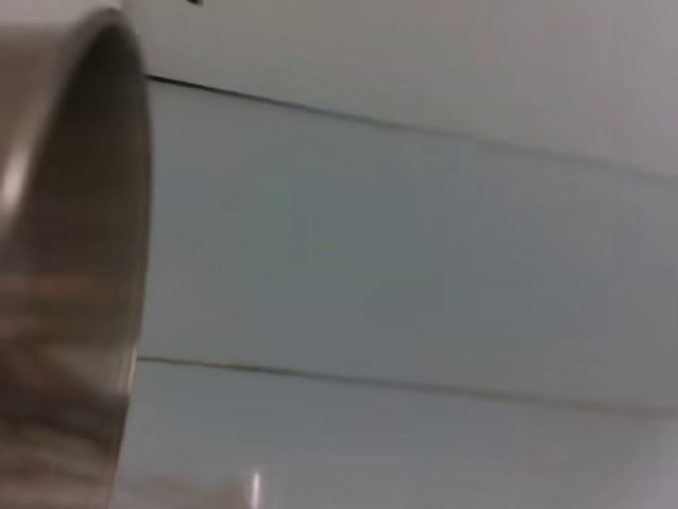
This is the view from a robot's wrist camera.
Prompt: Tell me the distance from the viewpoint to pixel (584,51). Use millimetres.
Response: Pixel (584,51) has a depth from the camera of 603 millimetres.

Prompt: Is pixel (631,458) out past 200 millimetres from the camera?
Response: Yes.

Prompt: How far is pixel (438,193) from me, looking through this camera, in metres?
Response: In this image, the depth of pixel (438,193) is roughly 0.589 metres.

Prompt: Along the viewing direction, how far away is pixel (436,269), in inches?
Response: Pixel (436,269) has a depth from the camera of 23.0 inches.

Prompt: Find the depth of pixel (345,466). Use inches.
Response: The z-distance from the camera to pixel (345,466) is 18.6 inches.

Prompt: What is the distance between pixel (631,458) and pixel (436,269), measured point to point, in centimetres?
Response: The direct distance between pixel (631,458) and pixel (436,269) works out to 22.6 centimetres.

